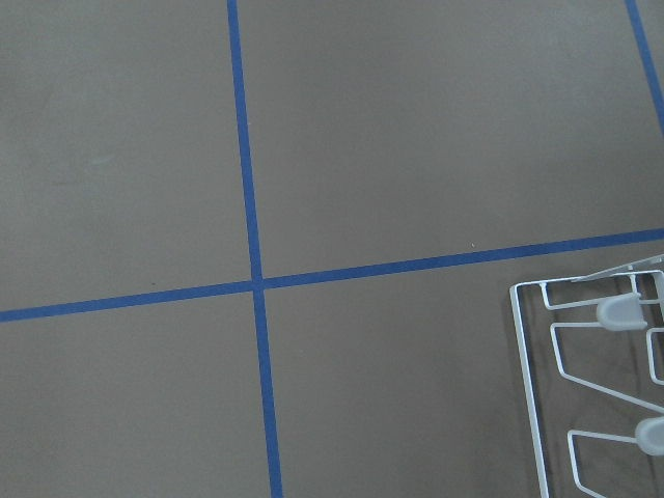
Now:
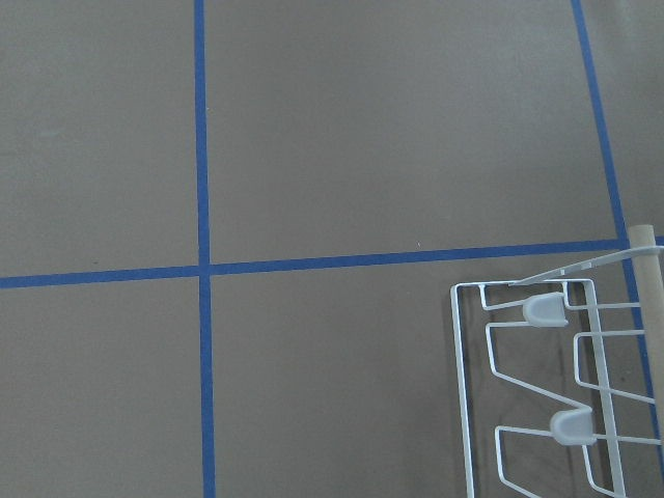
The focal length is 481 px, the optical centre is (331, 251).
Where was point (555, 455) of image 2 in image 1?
[634, 458]
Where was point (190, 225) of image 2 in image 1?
[240, 241]
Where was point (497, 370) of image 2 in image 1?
[565, 372]
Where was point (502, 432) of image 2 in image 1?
[576, 436]
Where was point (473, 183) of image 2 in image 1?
[526, 177]
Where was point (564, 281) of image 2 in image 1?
[632, 274]
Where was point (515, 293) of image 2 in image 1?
[579, 289]
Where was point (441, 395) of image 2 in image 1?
[507, 400]
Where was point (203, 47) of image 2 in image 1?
[241, 62]
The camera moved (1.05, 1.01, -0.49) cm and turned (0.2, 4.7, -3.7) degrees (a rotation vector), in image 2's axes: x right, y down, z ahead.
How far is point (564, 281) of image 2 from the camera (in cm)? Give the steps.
Match in image 1: (632, 274)
Lens distortion: small
Without the rotation = (632, 274) rotated by (-0.2, -4.7, 3.7) degrees = (578, 292)
Parallax in x = 578 - 564 = 14 px
Pixels from centre = 578 - 331 = 247 px
Depth = (focal length * move right - pixels from centre * move ahead) / parallax = (481 * 1.05 - 247 * (-0.49)) / 14 = (505.05 - (-121.03)) / 14 = 626.08 / 14 = 44.7 cm
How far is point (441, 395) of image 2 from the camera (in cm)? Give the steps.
Match in image 1: (507, 400)
Lens distortion: small
Without the rotation = (507, 400) rotated by (-0.2, -4.7, 3.7) degrees = (454, 408)
Parallax in x = 454 - 441 = 13 px
Pixels from centre = 454 - 331 = 123 px
Depth = (focal length * move right - pixels from centre * move ahead) / parallax = (481 * 1.05 - 123 * (-0.49)) / 13 = (505.05 - (-60.27)) / 13 = 565.32 / 13 = 43.5 cm
